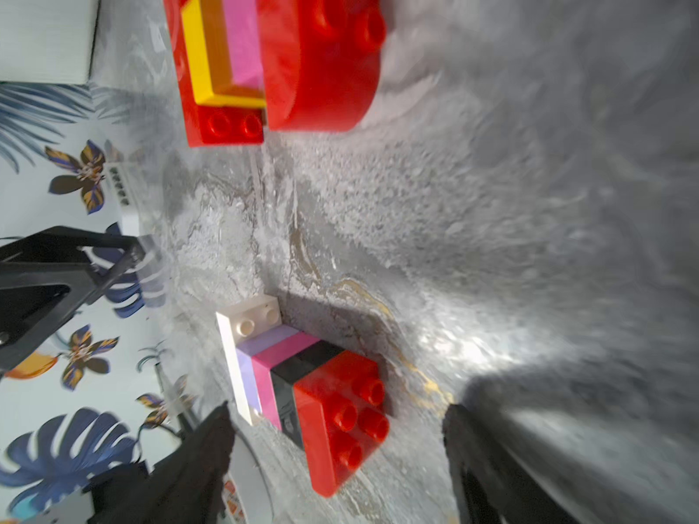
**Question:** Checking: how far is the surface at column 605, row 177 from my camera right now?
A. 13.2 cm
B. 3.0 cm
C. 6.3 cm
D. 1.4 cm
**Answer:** C

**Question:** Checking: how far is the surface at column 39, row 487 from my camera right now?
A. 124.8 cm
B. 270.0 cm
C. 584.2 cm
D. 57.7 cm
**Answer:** D

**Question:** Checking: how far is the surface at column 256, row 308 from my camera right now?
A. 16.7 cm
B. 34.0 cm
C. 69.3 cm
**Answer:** A

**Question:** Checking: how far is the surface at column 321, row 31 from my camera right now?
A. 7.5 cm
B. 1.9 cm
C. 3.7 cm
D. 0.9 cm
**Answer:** A

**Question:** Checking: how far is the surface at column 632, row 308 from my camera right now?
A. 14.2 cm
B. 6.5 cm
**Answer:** B

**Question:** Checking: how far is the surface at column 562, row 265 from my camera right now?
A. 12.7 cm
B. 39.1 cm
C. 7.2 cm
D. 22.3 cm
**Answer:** C

